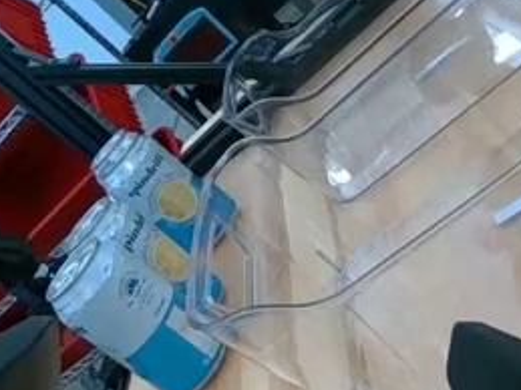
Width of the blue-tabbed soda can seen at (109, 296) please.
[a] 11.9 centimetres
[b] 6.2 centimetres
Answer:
[b] 6.2 centimetres
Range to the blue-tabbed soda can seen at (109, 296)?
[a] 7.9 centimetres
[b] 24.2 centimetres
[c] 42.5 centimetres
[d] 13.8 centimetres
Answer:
[c] 42.5 centimetres
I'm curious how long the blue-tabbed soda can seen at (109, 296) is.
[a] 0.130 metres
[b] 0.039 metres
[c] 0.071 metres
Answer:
[a] 0.130 metres
